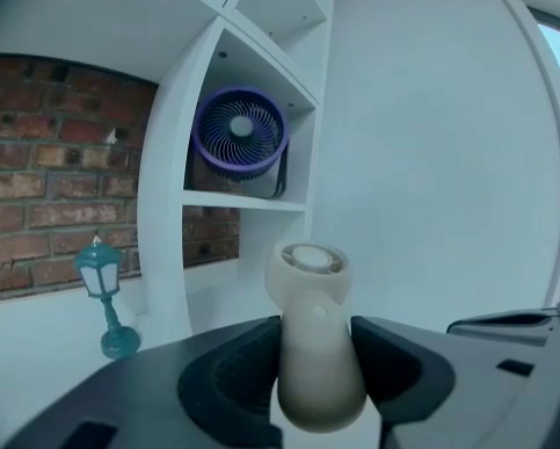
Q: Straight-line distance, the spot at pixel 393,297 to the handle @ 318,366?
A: 46.4 centimeters
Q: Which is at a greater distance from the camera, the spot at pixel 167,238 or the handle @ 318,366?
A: The spot at pixel 167,238
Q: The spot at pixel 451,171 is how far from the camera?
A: 30.3 centimeters
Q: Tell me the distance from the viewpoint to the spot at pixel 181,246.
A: 18.9 centimeters
